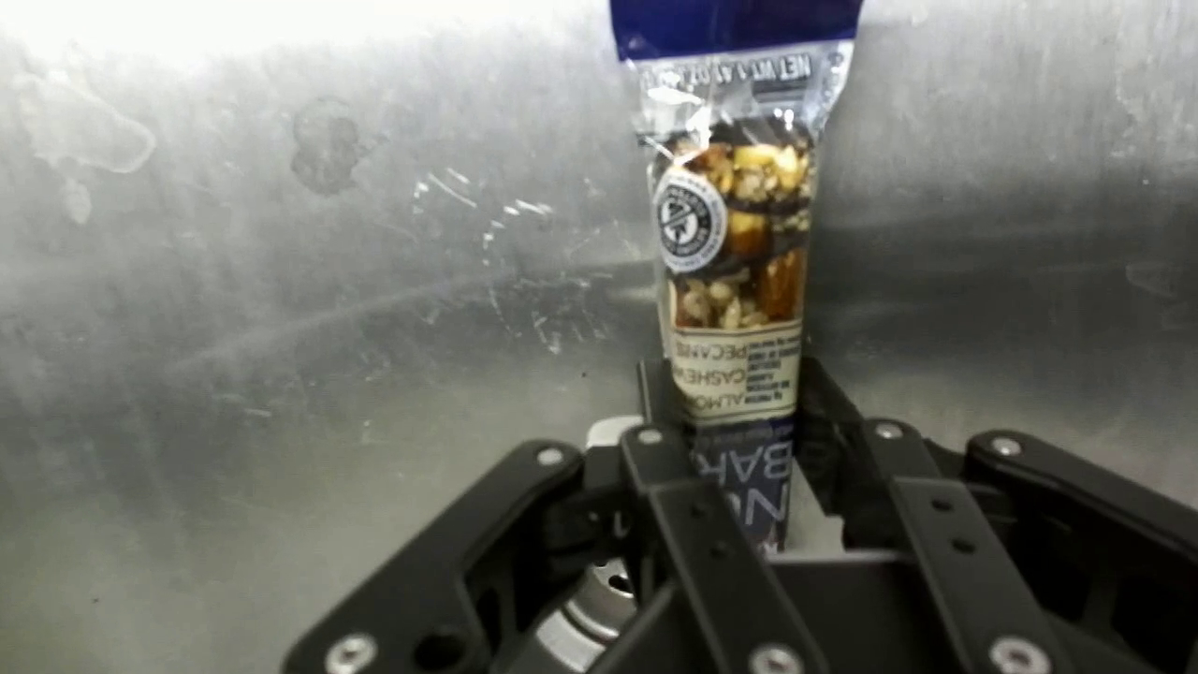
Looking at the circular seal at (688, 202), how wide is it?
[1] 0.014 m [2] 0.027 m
[1] 0.014 m
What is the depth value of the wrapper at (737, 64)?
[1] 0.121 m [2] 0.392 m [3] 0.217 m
[1] 0.121 m
